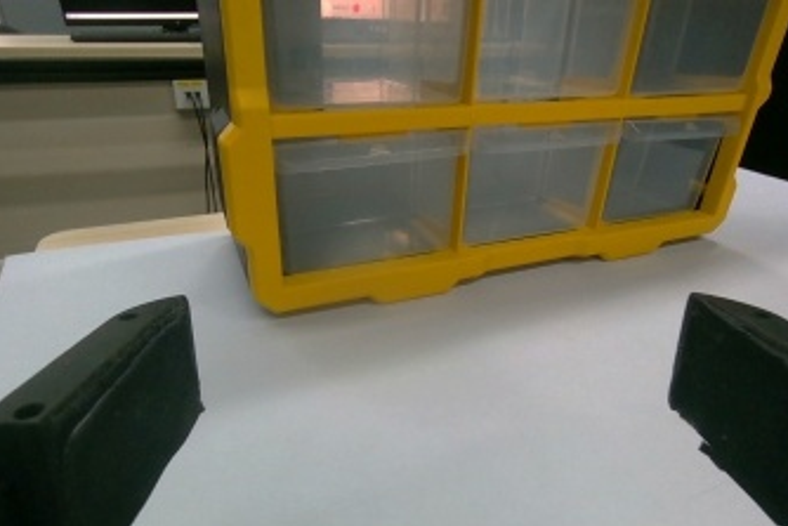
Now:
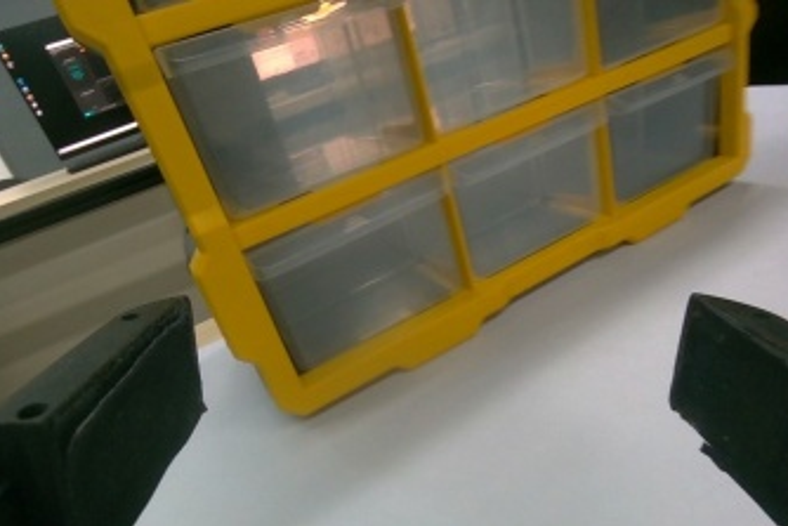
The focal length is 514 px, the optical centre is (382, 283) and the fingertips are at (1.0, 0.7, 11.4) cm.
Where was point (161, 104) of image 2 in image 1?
out of view
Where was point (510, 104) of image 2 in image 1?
[543, 97]
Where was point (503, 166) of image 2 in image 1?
[520, 148]
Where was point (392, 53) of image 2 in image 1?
[456, 30]
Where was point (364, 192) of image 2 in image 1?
[394, 126]
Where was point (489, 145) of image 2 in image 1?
[514, 124]
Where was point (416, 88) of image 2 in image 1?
[468, 58]
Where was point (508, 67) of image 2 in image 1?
[546, 74]
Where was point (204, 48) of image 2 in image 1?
out of view
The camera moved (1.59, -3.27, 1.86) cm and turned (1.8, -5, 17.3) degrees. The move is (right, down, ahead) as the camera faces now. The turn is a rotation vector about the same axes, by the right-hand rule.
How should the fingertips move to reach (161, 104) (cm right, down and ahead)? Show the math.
Match in image 1: out of view, so can't triangulate
Depth by eye ≈ 21.1 cm
Right of the camera = (x - centre x) · depth / focal length = (161 - 382) · 21.1 / 514 = -9.1 cm
Down from the camera = (y - centre y) · depth / focal length = (104 - 283) · 21.1 / 514 = -7.3 cm
From the fingertips = (right, down, depth) - fingertips = (-9.1, -7.3, 21.1) - (1.0, 0.7, 11.4) = (-10.1, -8.0, 9.7) cm
Is that point where the fingertips would close? no
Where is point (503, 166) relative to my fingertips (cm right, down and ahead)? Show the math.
Match in image 1: (520, 148)
Lens distortion: small
Corrected for the turn = (520, 148) rotated by (-1.8, 5, -17.3) degrees = (522, 120)
Parallax in y = 120 - 166 = -46 px
Pixels from centre = 120 - 283 = -163 px
Depth = (focal length · move down - pixels from centre · move ahead) / parallax = (514 · (-3.27) - (-163) · 1.86) / (-46) = (-1680.78 - (-303.18)) / (-46) = -1377.6 / (-46) = 29.9 cm
Right of the camera = (x - centre x) · depth / focal length = (503 - 382) · 29.9 / 514 = 7.0 cm
Down from the camera = (y - centre y) · depth / focal length = (166 - 283) · 29.9 / 514 = -6.8 cm
From the fingertips = (right, down, depth) - fingertips = (7.0, -6.8, 29.9) - (1.0, 0.7, 11.4) = (6.0, -7.5, 18.5) cm
Is that point where the fingertips would close? no
